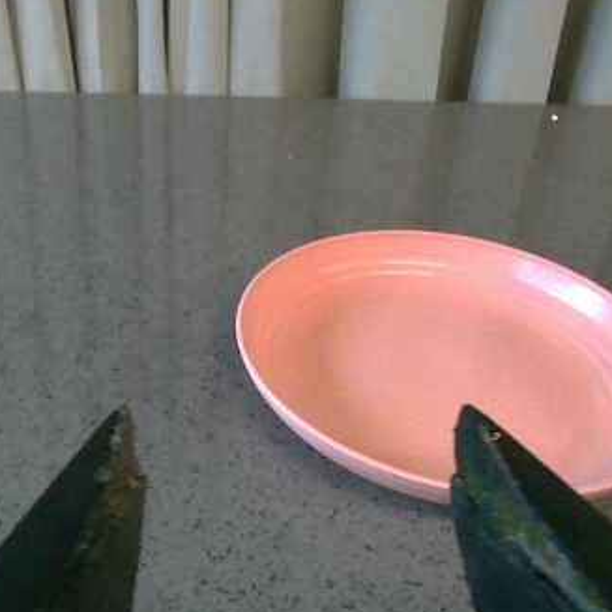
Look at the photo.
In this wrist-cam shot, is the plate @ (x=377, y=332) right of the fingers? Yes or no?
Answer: Yes
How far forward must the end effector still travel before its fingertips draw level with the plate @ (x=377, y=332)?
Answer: 23.1 cm
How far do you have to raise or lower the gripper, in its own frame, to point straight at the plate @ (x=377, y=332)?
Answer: Down by 15.0 cm
